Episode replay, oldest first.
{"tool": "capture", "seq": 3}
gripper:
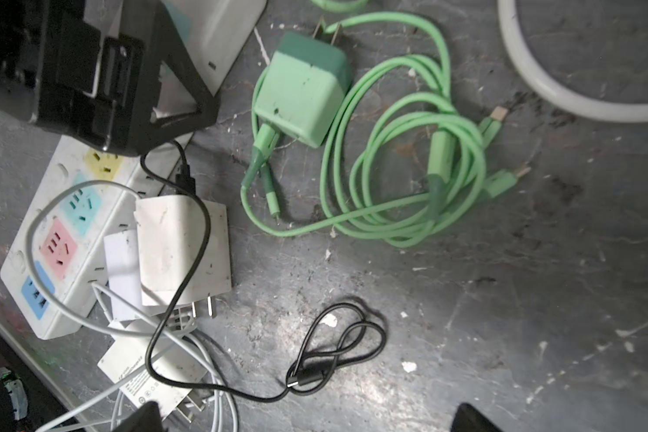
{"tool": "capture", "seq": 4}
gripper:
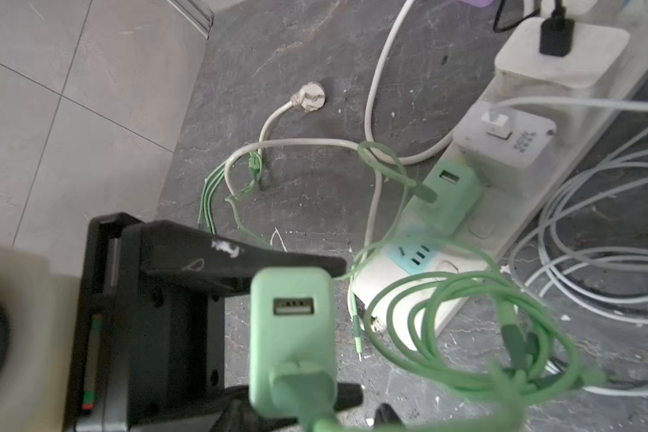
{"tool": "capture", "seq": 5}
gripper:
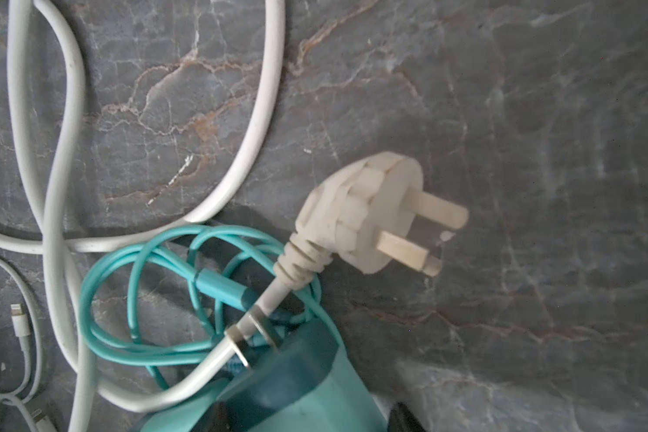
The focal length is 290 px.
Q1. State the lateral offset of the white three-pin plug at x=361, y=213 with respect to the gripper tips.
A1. 0.6 inches right.

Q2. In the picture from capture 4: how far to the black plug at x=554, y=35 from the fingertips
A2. 8.3 inches.

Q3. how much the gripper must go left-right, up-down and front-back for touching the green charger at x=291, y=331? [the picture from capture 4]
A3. 0.2 inches left, then 1.1 inches up, then 0.2 inches forward.

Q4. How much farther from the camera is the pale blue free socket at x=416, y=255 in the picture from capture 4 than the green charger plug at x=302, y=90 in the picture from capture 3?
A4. 3.5 inches.

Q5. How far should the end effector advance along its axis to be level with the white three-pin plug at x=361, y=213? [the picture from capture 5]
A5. 0.5 inches.

